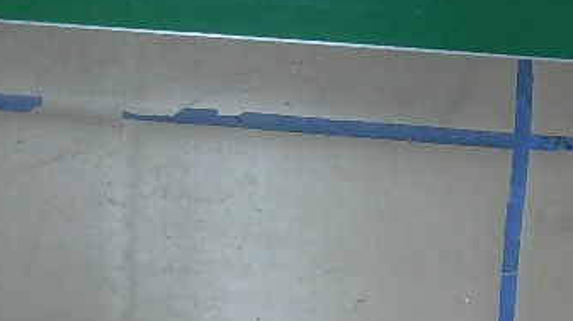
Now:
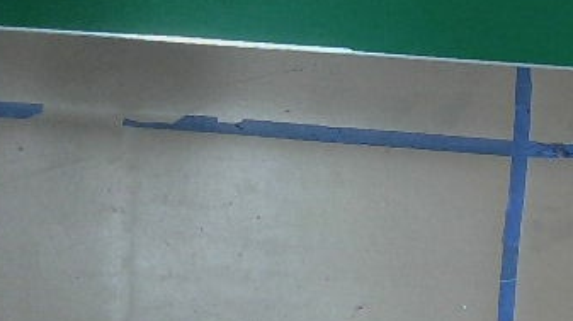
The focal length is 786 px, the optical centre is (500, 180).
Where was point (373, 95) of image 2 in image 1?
[374, 88]
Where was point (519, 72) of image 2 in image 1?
[520, 64]
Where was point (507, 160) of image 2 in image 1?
[508, 153]
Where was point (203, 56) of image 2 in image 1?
[203, 49]
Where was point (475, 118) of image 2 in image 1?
[476, 110]
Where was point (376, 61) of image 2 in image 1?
[377, 54]
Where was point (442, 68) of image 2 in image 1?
[444, 61]
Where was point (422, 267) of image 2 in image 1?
[423, 260]
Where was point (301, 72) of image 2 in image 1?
[302, 64]
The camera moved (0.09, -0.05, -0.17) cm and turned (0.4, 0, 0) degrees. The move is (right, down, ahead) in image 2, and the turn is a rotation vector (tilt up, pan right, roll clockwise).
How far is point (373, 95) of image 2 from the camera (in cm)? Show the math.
Match in image 1: (374, 88)
Lens distortion: small
Without the rotation = (374, 88) rotated by (-0.4, 0, 0) degrees = (374, 94)
Disparity in x = 374 - 373 = 1 px, too small to triangulate
Depth by eye ≈ 49.9 cm
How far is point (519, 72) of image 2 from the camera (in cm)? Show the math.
Match in image 1: (520, 64)
Lens distortion: small
Without the rotation = (520, 64) rotated by (-0.4, 0, 0) degrees = (520, 70)
Disparity in y = 70 - 72 = -2 px, too small to triangulate
Depth by eye ≈ 49.5 cm
